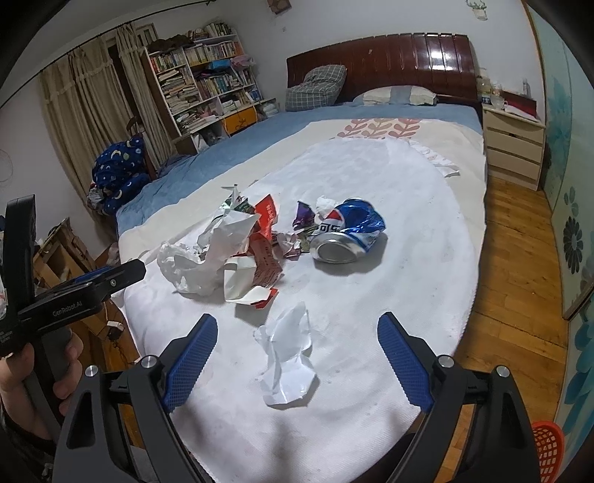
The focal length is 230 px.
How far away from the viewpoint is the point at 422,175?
374 mm

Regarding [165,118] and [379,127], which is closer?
[379,127]

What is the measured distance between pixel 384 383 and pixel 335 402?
46mm

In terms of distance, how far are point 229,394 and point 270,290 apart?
0.123 m

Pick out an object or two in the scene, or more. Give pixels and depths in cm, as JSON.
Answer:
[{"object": "white cloth", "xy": [408, 208], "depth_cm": 32.5}, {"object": "crumpled white paper scrap", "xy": [288, 357], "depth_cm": 20.3}, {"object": "torn red-and-white carton", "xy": [266, 256], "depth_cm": 25.8}]

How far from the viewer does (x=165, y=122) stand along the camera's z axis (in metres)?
1.759

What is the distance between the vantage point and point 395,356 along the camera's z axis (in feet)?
0.308

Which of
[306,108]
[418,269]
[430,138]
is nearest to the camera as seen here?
[418,269]

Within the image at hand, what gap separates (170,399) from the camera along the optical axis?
62mm

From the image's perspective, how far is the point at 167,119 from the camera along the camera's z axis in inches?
67.46

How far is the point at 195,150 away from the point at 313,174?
5.790 ft

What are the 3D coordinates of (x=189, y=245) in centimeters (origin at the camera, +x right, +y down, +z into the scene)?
(-22.7, -2.0, 44.6)

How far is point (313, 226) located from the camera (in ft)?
1.211

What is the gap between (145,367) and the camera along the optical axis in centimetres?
6.5

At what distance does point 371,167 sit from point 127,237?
0.758 metres

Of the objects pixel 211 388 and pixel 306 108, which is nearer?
pixel 211 388

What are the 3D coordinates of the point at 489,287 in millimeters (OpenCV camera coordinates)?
(753, 127, 646)

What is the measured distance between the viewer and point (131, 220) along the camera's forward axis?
0.802m
